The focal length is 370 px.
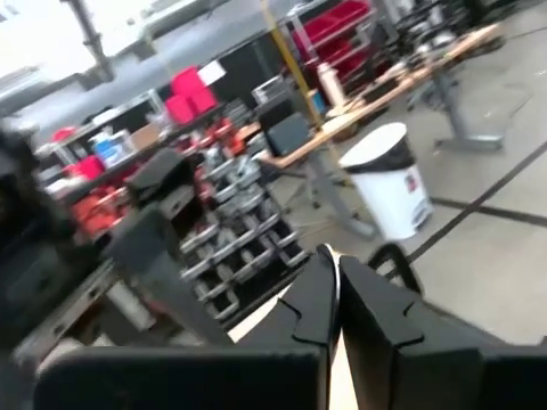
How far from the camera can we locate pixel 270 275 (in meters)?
2.367

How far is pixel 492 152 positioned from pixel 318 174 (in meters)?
1.281

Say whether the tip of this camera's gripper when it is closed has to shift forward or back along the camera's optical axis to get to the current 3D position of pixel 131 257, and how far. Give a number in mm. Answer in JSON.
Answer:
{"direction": "forward", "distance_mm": 65}

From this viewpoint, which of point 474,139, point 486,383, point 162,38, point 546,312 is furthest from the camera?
point 162,38

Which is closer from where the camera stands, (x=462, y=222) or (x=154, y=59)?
(x=462, y=222)

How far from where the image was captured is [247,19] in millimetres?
4695

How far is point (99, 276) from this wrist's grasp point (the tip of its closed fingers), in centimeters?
12.4

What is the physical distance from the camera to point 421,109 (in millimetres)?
4186

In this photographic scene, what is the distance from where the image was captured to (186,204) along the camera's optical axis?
21.9 centimetres

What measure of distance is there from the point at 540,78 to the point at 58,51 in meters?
4.728

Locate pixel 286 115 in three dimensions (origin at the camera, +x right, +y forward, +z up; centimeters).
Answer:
(8.3, 225.2, 54.5)

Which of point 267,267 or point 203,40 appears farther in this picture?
point 203,40

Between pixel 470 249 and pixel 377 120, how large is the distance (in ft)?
9.800

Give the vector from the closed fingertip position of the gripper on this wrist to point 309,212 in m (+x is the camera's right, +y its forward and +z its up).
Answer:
(0.323, 3.331, -0.051)

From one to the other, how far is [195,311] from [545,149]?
2.779 m

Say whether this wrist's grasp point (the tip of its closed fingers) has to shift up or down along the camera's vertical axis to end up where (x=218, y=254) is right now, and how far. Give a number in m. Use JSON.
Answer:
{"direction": "down", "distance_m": 0.277}

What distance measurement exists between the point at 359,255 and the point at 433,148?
57.06 inches

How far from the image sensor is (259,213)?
7.608 ft

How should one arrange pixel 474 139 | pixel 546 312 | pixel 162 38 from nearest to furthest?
pixel 546 312, pixel 474 139, pixel 162 38

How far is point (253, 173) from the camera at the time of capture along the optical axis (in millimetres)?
2247

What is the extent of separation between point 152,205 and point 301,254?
2.247 meters

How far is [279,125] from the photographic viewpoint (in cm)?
224.3

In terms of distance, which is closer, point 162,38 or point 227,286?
point 227,286

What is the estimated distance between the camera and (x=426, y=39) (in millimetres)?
2670

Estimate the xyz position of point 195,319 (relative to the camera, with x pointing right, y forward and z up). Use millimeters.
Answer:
(-36, 174, -54)

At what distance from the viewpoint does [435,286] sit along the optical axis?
5.818 ft

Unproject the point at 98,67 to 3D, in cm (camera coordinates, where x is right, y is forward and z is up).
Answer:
(-196.9, 427.2, 155.1)
